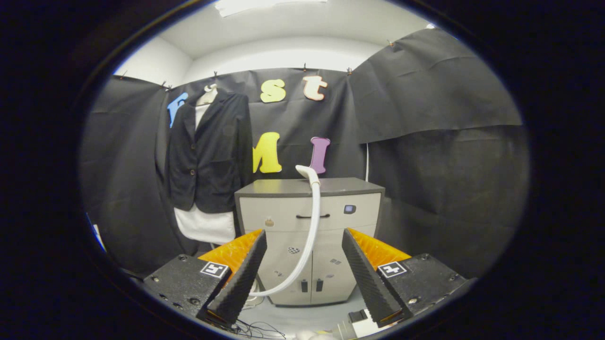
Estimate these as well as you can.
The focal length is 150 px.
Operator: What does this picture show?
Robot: It shows a gripper's view of a black-curtained space with a hanging dark jacket, a grey cabinet, a white hose and colourful letters on the backdrop.
Operator: distance from camera to the dark jacket seen at <208, 151> in meters?
Robot: 0.541
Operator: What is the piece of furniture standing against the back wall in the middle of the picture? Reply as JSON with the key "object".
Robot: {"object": "cabinet"}
Operator: Depth reading at point <292, 215> in meters?
Robot: 0.510
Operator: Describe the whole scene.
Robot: A wide, round fisheye view shows a small area hung with black cloth, with colourful letters fixed to the back. A dark jacket over a white garment hangs on the left, next to a grey cabinet with a drawer and two doors. A white hose with a nozzle arches up in front of the cabinet, and two black and orange gripper fingers reach in from the bottom.
Operator: Of the white garment seen at <203, 224> and point <279, 72>, which lies nearer to the camera?
Robot: white garment seen at <203, 224>
